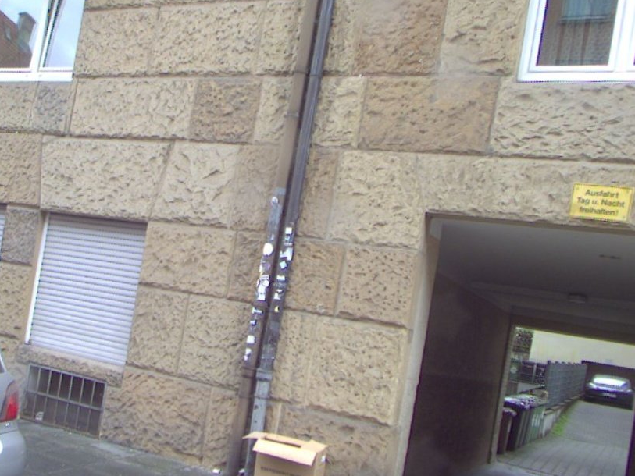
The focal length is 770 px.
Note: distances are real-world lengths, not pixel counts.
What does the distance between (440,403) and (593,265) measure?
3253mm

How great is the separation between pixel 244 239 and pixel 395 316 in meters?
1.55

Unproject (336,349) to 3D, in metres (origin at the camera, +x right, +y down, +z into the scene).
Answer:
(0.15, 0.90, 6.53)

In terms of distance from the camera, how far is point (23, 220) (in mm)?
7998

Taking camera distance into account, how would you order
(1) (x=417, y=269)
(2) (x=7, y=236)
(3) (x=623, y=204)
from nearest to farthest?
(3) (x=623, y=204) → (1) (x=417, y=269) → (2) (x=7, y=236)

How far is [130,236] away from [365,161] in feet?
8.25

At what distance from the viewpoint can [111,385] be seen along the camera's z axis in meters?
7.27

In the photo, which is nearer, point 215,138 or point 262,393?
point 262,393

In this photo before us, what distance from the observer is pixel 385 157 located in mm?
6610

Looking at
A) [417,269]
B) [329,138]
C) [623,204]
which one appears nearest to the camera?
[623,204]

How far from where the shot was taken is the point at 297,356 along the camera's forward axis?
6632 millimetres

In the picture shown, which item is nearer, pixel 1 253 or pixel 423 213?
pixel 423 213

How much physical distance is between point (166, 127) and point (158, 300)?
1.63 m

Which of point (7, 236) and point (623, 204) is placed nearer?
point (623, 204)

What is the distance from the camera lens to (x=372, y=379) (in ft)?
20.9

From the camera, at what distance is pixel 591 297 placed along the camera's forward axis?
11036mm

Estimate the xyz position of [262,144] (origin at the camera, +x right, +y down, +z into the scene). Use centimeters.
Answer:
(-52, -81, 710)

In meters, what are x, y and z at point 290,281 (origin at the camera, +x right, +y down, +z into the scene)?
(-0.24, 0.36, 6.75)

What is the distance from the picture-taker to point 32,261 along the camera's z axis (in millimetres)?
7894

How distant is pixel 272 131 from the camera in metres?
7.07

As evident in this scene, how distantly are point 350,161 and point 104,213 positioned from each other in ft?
8.45

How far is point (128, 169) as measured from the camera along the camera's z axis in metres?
7.57

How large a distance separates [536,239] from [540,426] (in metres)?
14.2
